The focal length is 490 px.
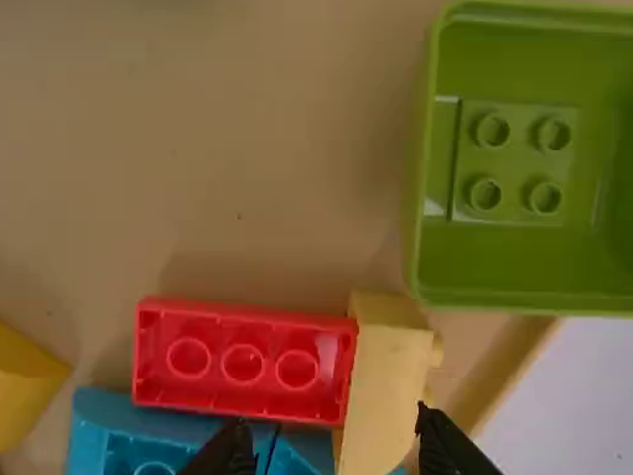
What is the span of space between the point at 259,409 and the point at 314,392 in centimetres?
1.7

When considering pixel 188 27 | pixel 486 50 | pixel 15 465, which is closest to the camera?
pixel 486 50

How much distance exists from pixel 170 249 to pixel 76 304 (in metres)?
0.036

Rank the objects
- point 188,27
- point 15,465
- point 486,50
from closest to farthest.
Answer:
point 486,50 → point 188,27 → point 15,465

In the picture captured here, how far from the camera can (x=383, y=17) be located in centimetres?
14.0

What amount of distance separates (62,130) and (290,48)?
7.1 centimetres

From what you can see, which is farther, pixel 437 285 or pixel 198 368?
pixel 198 368

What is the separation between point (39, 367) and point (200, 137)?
8.6cm

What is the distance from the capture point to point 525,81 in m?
0.116

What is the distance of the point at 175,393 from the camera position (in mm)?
144

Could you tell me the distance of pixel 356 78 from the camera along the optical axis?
0.469ft

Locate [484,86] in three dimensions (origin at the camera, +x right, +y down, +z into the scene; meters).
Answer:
(0.041, -0.037, 0.118)

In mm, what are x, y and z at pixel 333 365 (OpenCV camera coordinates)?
(5, 38, 141)

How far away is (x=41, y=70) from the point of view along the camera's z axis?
0.472ft

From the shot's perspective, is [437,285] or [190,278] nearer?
[437,285]

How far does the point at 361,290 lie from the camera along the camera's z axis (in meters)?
0.151

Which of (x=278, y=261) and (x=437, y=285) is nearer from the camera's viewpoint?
(x=437, y=285)

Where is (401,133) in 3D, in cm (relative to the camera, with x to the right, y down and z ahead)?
(2.6, -3.1, 14.5)

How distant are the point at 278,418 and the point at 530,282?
0.080 metres

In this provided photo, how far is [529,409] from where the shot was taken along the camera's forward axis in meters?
0.162

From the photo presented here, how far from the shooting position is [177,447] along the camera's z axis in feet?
0.446

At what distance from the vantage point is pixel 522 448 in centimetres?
16.5

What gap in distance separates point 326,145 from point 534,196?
0.060 metres
